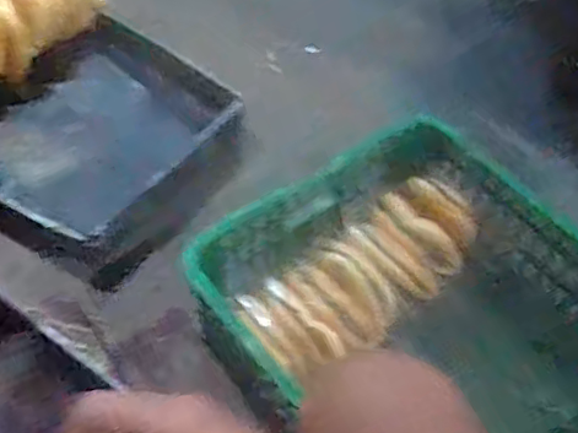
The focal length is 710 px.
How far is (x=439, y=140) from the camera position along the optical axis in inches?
37.93

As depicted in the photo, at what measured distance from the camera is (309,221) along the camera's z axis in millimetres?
915

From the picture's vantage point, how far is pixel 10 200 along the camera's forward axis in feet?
3.129

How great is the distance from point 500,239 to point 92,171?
21.95 inches

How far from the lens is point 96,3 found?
1.191 meters

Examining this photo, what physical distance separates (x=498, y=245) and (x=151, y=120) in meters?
0.567

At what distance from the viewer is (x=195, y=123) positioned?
111.2 centimetres

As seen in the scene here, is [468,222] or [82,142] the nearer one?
[468,222]

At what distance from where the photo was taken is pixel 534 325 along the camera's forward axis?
3.014 ft

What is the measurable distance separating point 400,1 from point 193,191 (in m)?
0.789

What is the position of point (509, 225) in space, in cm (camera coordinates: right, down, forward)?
(28.9, 1.1, 93.1)

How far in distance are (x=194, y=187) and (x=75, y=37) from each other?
39.0 centimetres

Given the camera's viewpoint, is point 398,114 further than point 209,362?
Yes

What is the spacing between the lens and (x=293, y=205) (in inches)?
35.93

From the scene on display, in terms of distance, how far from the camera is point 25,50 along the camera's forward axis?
1155 millimetres

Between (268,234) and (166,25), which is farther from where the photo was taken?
(166,25)

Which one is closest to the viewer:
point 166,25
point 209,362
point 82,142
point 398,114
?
point 209,362

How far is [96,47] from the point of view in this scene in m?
1.190

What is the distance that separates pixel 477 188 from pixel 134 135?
0.534 meters

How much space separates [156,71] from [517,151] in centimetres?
64.6

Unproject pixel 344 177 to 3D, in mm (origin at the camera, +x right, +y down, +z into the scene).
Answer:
(74, -52, 950)

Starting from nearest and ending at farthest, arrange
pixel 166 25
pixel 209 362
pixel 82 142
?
pixel 209 362, pixel 82 142, pixel 166 25

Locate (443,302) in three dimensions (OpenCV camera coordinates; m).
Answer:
(0.204, 0.114, 0.936)
